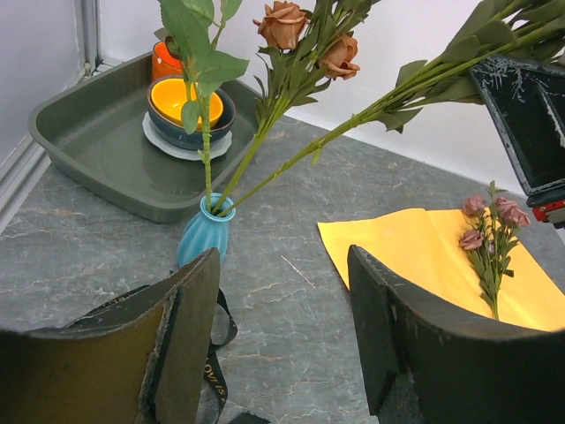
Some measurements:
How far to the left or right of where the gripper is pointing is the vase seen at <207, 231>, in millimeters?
left: 87
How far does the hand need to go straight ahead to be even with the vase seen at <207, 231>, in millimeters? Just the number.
147
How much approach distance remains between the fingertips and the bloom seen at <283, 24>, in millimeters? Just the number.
243
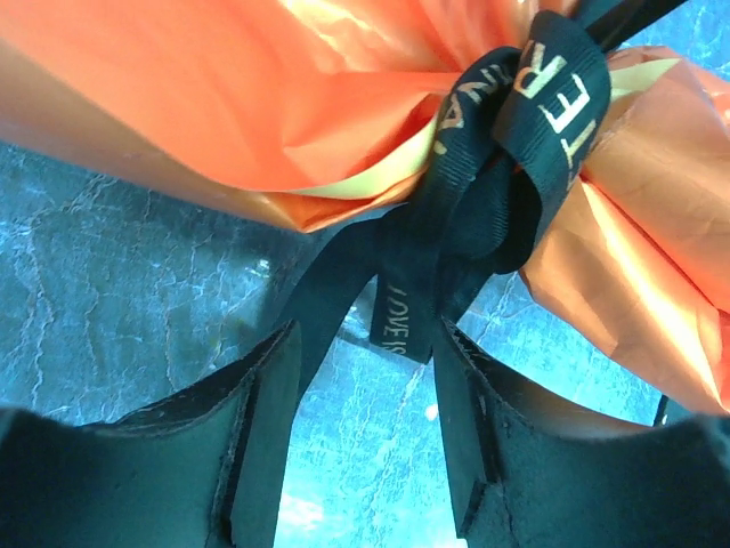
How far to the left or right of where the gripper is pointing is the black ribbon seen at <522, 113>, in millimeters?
right: 32
